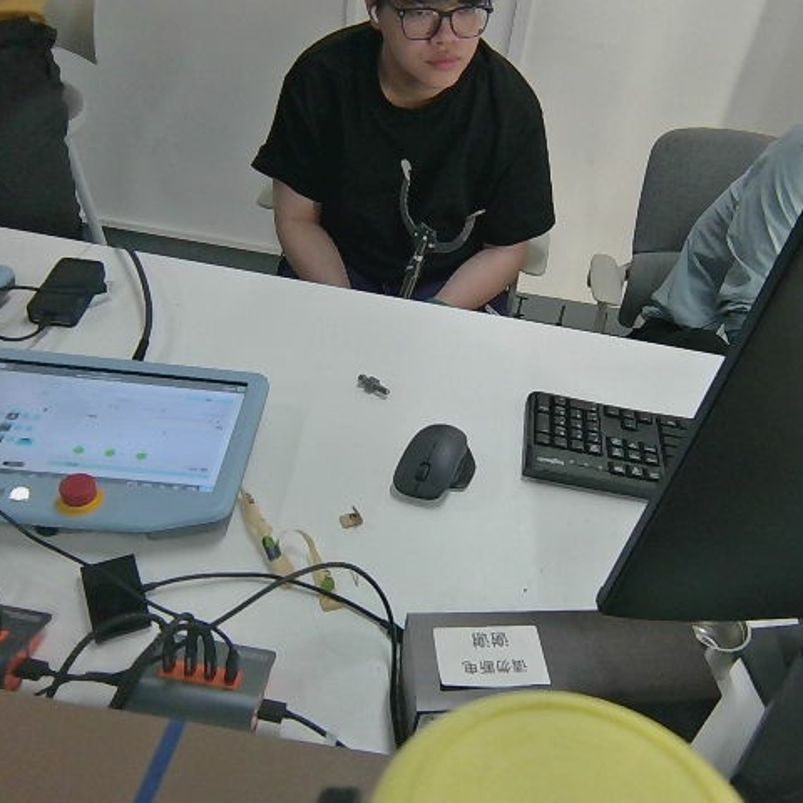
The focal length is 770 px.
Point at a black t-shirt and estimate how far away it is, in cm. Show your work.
Position in the image: (338, 141)
Edge pixels: (317, 46), (503, 245)
Size in pixels = √((503 - 317)² + (245 - 46)²) = 272 px
Actual size ≈ 46.0 cm
Depth = focal length · actual size / size in pixels = 770 · 46.0 / 272 = 130.2 cm
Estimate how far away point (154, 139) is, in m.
2.24
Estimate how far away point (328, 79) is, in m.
1.26
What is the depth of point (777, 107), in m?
2.04
